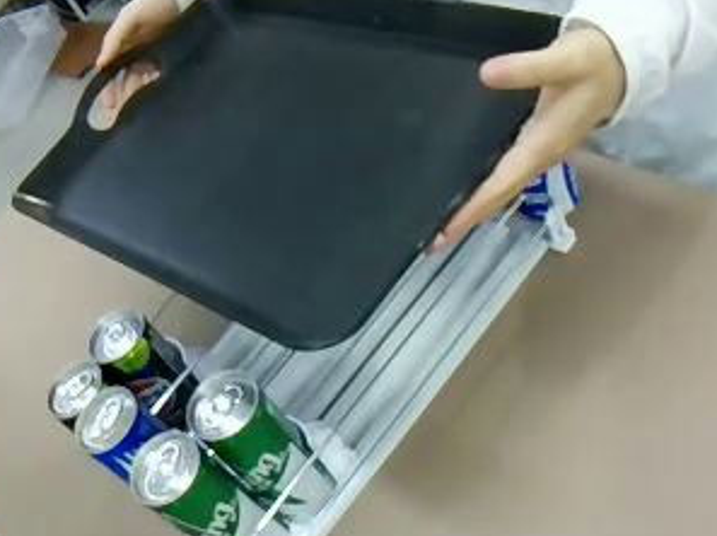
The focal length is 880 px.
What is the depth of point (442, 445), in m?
0.646
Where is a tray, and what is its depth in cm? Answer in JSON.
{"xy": [315, 124], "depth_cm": 60.7}
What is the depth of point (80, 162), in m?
0.697
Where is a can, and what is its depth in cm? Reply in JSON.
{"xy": [182, 481], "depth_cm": 52.7}
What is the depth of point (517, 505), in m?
0.599
